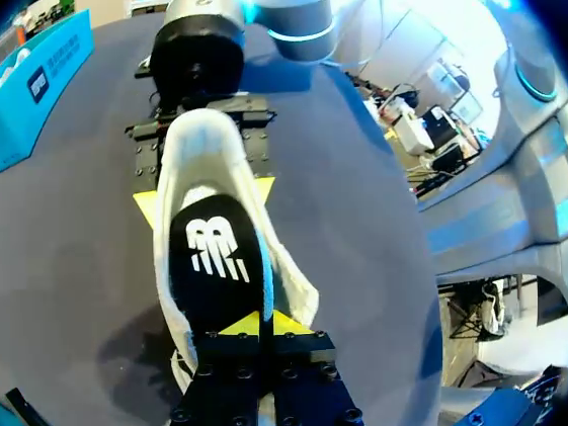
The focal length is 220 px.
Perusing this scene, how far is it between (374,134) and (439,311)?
0.353 m

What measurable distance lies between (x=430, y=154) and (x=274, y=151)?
248.5 centimetres

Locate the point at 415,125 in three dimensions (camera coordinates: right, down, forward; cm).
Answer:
(138.2, -92.8, 179.8)

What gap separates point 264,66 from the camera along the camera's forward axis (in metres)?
0.350

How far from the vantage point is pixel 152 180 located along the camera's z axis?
5.58 inches

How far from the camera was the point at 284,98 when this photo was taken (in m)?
0.321

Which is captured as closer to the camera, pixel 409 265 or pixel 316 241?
pixel 316 241

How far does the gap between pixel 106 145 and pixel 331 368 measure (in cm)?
31.0

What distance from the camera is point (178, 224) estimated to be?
125mm

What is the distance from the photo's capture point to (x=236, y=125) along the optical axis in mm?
169

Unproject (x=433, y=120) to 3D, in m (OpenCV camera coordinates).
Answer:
(1.646, -1.033, 1.757)

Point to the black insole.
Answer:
(217, 266)

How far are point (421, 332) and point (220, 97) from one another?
40.1cm

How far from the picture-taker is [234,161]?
0.122 meters

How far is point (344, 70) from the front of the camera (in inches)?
78.09

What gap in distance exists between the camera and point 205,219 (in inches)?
5.10

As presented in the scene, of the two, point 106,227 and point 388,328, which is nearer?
point 106,227

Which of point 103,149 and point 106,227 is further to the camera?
point 103,149
